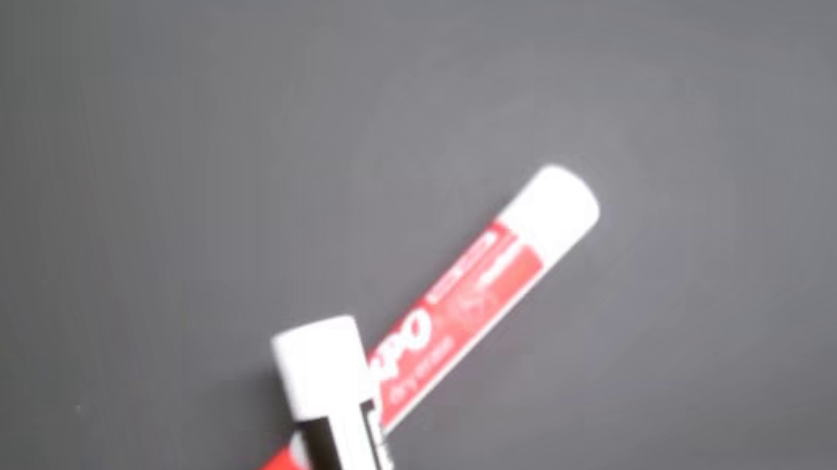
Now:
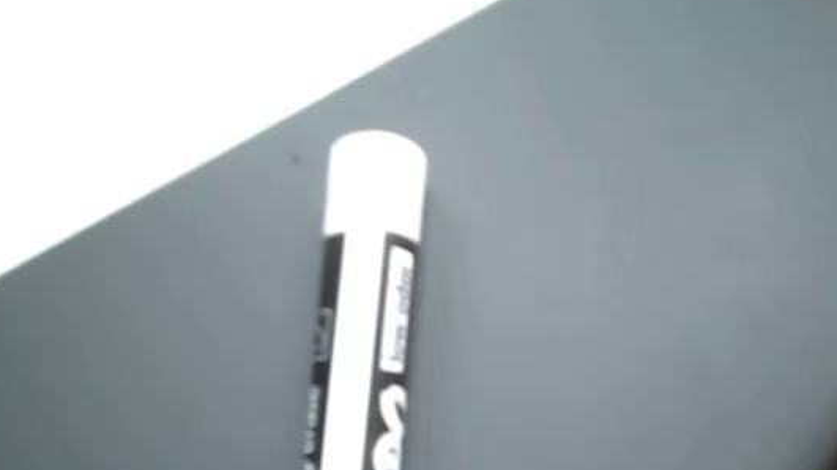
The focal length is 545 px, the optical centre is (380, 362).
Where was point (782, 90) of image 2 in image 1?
[269, 107]
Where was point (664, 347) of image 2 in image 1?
[174, 265]
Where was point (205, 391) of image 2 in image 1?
out of view
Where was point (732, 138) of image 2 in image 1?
[234, 133]
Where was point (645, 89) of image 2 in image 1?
[188, 82]
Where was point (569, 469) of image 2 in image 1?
[108, 337]
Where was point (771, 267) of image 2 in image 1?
[240, 224]
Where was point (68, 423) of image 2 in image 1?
out of view
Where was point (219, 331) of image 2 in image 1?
out of view
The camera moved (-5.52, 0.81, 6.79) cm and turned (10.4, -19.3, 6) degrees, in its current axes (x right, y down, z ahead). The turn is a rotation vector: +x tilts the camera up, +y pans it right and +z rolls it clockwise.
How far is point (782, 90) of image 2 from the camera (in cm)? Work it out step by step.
Same point in image 1: (269, 107)
Lens distortion: small
Corrected for the turn = (269, 107) rotated by (-10.4, 19.3, -6) degrees = (437, 225)
Parallax in x = 437 - 782 = -345 px
Pixels from centre = 437 - 380 = 57 px
Depth = (focal length * move right - pixels from centre * move ahead) / parallax = (545 * (-5.52) - 57 * 6.79) / (-345) = (-3008.4 - 387.03) / (-345) = -3395.43 / (-345) = 9.8 cm
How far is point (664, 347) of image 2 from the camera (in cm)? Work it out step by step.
Same point in image 1: (174, 265)
Lens distortion: small
Corrected for the turn = (174, 265) rotated by (-10.4, 19.3, -6) degrees = (365, 380)
Parallax in x = 365 - 664 = -299 px
Pixels from centre = 365 - 380 = -15 px
Depth = (focal length * move right - pixels from centre * move ahead) / parallax = (545 * (-5.52) - (-15) * 6.79) / (-299) = (-3008.4 - (-101.85)) / (-299) = -2906.55 / (-299) = 9.7 cm
